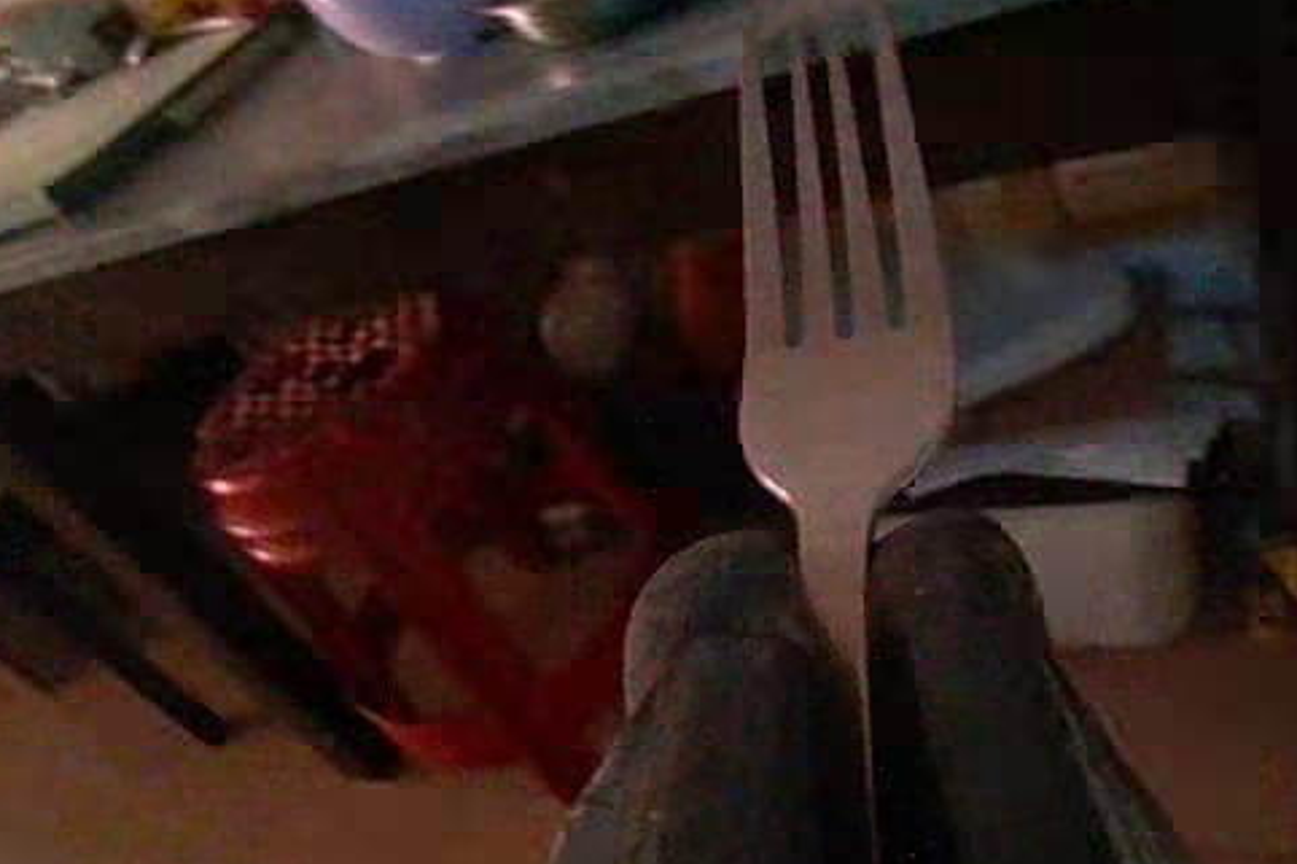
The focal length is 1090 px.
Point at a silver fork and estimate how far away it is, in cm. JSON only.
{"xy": [846, 415], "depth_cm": 10.7}
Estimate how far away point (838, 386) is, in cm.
11.0
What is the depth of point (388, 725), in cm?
110.6
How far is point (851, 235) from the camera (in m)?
0.120
